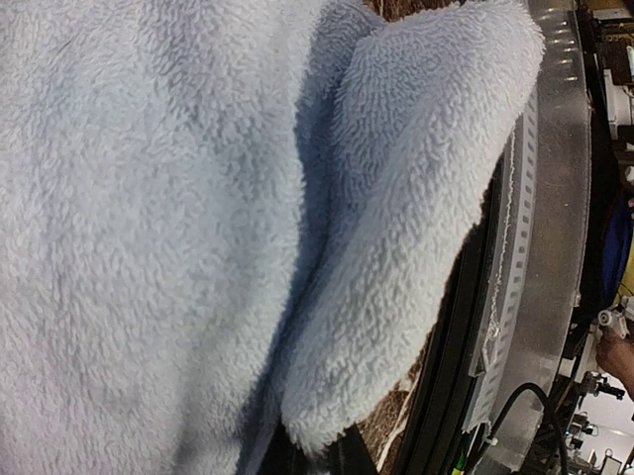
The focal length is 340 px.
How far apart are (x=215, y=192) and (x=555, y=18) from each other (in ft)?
1.60

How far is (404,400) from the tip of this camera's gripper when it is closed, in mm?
73

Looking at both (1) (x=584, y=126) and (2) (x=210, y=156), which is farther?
(1) (x=584, y=126)

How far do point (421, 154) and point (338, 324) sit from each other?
0.04 meters

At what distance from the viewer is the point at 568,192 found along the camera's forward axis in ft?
1.04

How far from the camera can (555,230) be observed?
281 mm

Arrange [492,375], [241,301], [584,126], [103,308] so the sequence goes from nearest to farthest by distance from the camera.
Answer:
[103,308], [241,301], [492,375], [584,126]

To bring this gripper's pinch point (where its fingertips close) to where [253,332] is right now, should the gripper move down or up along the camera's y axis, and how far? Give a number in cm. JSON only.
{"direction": "up", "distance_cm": 3.1}

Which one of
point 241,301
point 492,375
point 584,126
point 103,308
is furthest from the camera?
point 584,126

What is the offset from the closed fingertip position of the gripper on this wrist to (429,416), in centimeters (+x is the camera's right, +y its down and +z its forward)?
(6.5, 4.5, 7.2)

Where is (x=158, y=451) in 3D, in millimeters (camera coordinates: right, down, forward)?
(-36, 52, 66)

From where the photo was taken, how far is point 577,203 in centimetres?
36.7

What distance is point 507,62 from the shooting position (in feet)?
0.21

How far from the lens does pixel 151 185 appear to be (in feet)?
0.20

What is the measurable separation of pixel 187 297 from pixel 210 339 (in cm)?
1.3

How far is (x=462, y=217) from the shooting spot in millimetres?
69

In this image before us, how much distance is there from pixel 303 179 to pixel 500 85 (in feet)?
0.18

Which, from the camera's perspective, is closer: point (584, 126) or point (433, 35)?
point (433, 35)

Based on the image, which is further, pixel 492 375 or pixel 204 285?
pixel 492 375

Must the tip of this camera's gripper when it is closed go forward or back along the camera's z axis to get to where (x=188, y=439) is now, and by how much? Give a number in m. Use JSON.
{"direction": "back", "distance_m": 0.021}

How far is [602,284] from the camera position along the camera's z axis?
576mm

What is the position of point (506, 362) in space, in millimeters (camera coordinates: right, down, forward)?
(159, 100, 229)

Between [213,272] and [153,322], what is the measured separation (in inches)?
0.66

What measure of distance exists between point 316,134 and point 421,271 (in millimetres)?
42

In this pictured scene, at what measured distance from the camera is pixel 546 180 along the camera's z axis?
24.2cm

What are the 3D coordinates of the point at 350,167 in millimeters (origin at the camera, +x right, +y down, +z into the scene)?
(10, -18, 83)

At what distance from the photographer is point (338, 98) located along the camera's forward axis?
8.4 centimetres
